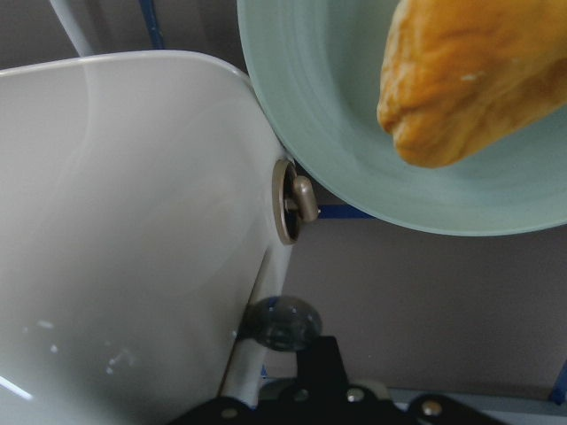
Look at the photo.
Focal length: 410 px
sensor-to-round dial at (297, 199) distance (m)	0.19
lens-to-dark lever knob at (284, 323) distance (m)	0.14
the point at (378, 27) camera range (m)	0.17
